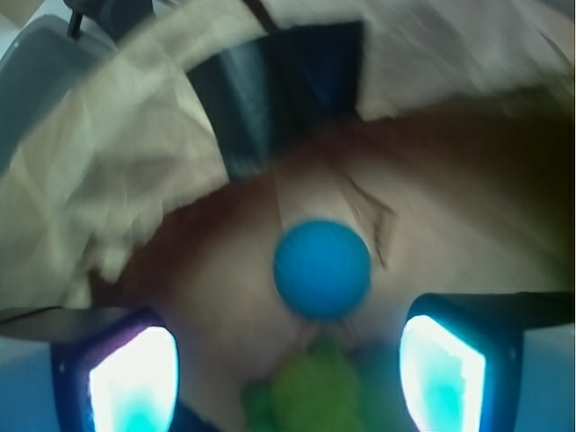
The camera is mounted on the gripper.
Q1. Check whether the distance from the camera to the blue ball at column 323, row 268 is below 200 mm.
A1. yes

Q2. please estimate depth for the green plush toy at column 310, row 388
I need it in mm. Leave out the unit.
A2. 113

Q3. Is the separation between the surface at column 344, row 187 and the camera under 200 mm?
A3. yes

Q4. What distance is the surface at column 328, row 175 from the camera at in mm? Leave out the unit.
A4. 150

Q5. In this photo, does the surface at column 203, row 272 lie less than 76 mm from the point the shot was taken from?
A5. no

